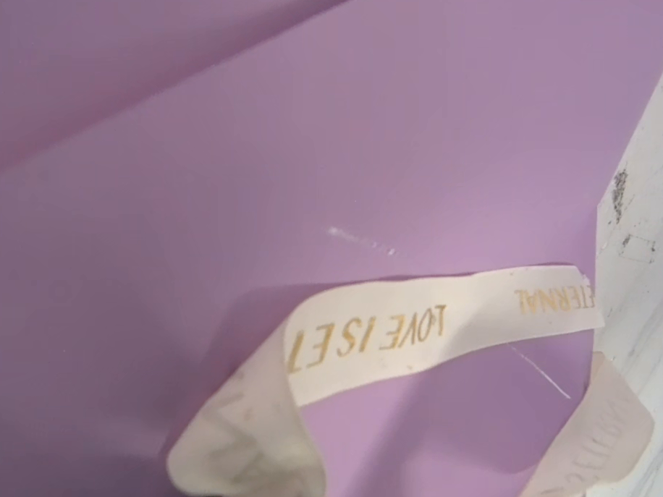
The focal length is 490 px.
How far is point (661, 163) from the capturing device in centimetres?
31.2

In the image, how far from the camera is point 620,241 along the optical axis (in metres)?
0.295

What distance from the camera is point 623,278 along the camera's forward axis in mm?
307

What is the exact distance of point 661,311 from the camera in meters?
0.359
